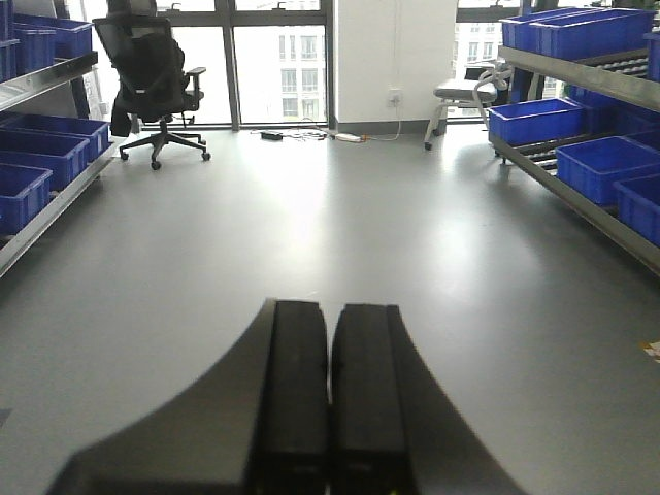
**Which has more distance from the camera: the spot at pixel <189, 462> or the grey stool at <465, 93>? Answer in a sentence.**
Of the grey stool at <465, 93> and the spot at pixel <189, 462>, the more remote from the camera is the grey stool at <465, 93>.

